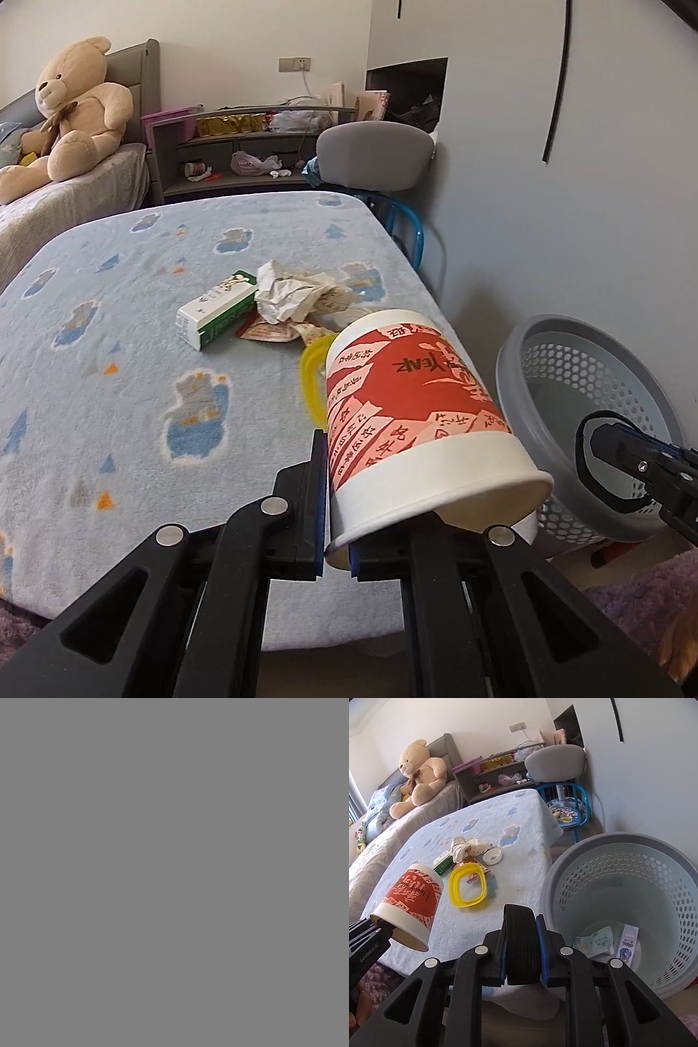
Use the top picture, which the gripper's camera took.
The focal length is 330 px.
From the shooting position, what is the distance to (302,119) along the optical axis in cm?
131.2

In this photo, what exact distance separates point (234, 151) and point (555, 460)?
1.644m

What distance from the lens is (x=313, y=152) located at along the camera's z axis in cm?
138.4

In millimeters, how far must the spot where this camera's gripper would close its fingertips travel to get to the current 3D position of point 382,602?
106

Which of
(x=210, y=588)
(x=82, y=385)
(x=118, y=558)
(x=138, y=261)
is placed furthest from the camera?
(x=138, y=261)

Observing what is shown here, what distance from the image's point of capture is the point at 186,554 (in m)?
0.058

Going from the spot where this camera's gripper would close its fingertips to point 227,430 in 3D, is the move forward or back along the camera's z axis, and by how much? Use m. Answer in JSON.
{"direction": "forward", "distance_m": 0.094}

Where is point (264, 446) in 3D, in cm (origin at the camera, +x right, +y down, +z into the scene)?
(-5.8, 6.7, 21.6)

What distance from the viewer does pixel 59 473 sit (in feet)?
0.548

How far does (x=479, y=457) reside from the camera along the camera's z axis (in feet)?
0.237

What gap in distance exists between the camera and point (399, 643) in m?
0.132

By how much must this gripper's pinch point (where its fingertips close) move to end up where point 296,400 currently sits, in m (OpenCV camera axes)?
(-0.033, -0.002, 0.120)

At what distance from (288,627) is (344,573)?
47 millimetres

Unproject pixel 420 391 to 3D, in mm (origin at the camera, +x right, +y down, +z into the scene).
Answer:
(21, 12, 92)

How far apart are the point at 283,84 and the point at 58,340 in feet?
5.864

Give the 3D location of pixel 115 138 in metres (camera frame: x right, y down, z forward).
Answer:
(-0.998, -0.946, 0.944)

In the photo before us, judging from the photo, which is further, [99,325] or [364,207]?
[364,207]

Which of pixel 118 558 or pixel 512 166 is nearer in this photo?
pixel 118 558

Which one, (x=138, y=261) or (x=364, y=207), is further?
(x=364, y=207)

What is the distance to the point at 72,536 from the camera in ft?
0.449

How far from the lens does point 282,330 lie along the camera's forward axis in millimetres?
280

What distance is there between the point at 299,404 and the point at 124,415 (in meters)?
0.145

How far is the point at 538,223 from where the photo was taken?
0.544 meters

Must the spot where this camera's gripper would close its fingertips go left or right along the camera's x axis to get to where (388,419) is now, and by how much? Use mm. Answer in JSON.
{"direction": "right", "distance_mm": 17}

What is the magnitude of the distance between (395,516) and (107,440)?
0.783 feet

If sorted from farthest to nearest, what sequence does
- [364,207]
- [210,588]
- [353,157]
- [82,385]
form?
[353,157] → [364,207] → [82,385] → [210,588]

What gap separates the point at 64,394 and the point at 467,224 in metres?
0.909
